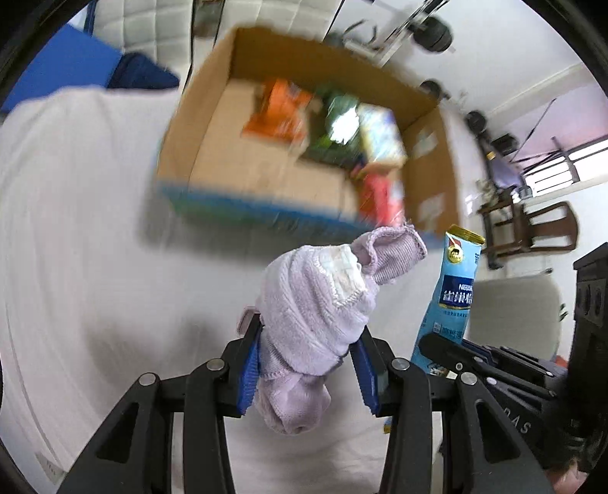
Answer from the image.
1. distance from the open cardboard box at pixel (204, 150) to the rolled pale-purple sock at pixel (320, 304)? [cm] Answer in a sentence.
The distance is about 25.5 cm.
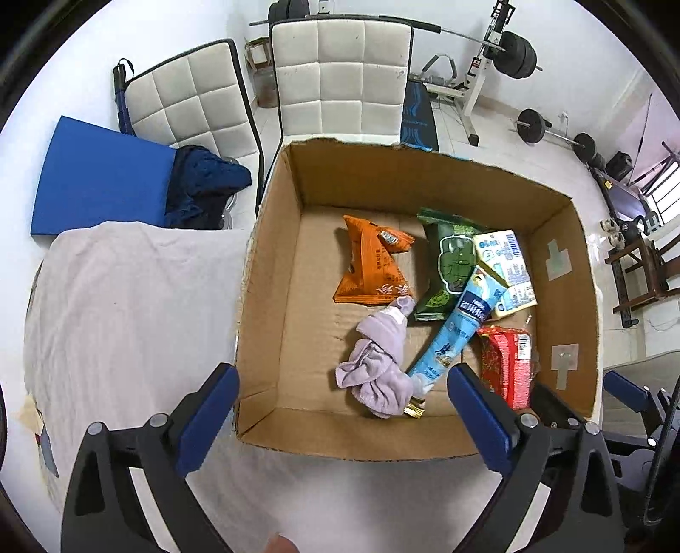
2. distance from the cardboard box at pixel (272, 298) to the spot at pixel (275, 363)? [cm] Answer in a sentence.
The distance is about 6.6 cm.
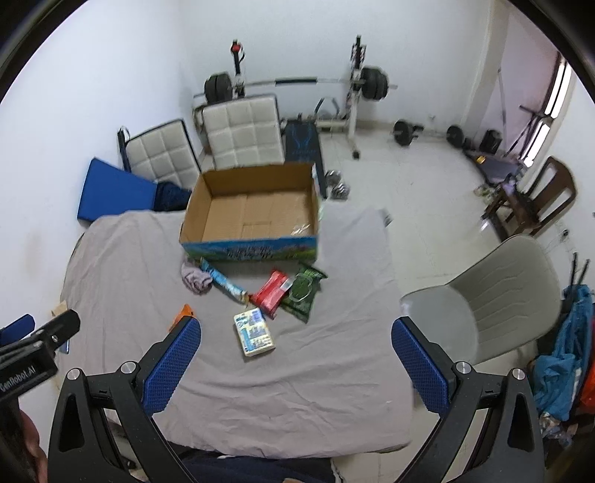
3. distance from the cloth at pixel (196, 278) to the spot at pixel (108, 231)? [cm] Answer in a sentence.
The distance is about 50.4 cm.
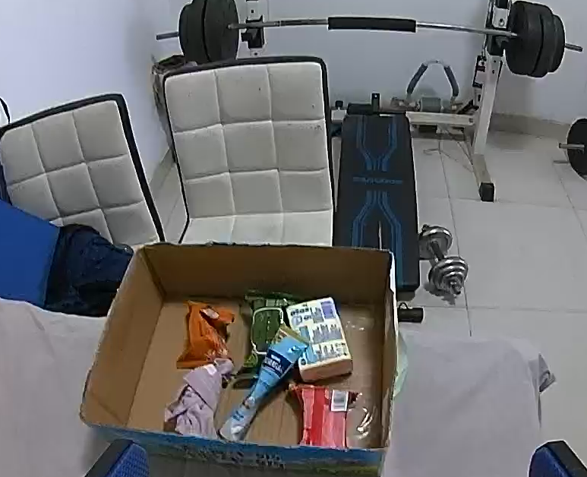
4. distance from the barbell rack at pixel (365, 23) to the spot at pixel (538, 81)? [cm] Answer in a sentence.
The distance is about 99.6 cm.
